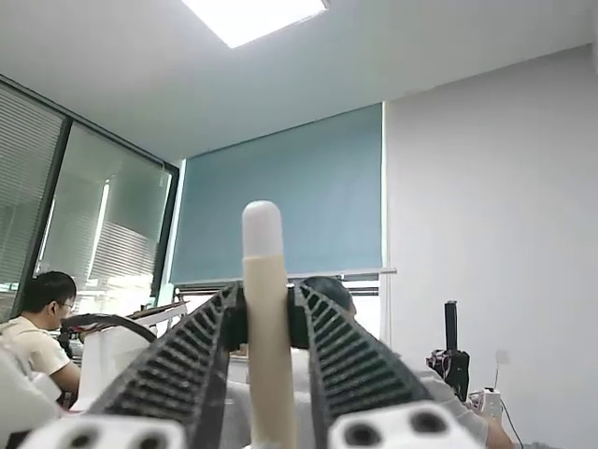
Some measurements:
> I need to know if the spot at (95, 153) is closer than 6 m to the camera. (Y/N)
Y
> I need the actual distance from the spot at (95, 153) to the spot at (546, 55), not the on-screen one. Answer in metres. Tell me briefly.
Roughly 2.57 m in a straight line.
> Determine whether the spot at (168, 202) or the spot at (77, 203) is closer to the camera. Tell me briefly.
The nearer one is the spot at (77, 203).
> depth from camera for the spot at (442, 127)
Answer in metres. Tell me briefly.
Somewhere near 2.08 m.
